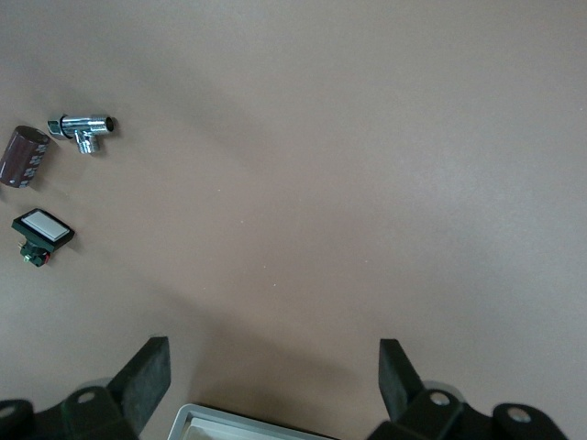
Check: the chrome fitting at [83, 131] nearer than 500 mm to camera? Yes.
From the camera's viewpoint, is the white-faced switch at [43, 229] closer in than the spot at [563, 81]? No.
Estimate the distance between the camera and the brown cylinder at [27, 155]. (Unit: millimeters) 361 mm.
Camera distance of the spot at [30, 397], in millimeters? It's 503 mm away.
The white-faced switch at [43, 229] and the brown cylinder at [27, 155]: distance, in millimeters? I get 81 mm.
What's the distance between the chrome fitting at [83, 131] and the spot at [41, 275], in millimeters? 203 mm or so.
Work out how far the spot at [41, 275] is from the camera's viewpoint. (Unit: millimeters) It's about 434 mm away.
